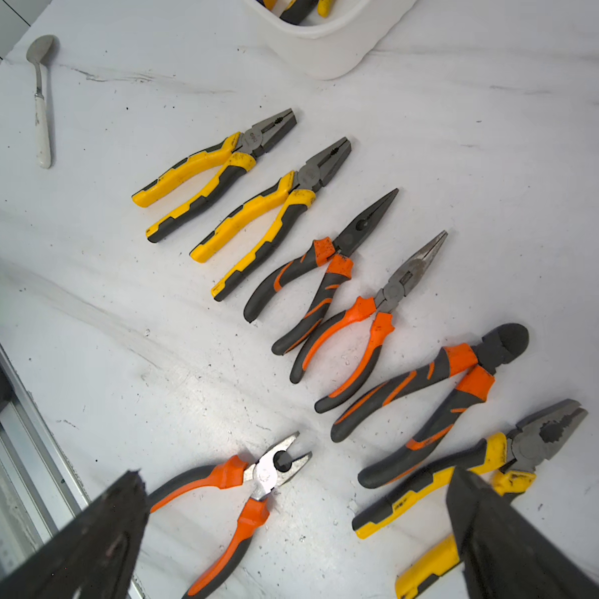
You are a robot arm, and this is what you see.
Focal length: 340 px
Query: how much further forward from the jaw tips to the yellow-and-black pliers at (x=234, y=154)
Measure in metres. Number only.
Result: 0.276
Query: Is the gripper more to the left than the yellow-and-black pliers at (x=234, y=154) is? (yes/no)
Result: No
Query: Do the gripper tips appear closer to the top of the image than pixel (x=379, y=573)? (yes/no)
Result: Yes
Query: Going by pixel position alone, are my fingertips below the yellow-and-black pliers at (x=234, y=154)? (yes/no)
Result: Yes
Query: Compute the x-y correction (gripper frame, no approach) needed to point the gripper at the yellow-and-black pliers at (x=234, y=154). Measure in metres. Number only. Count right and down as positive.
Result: (-0.063, -0.061)
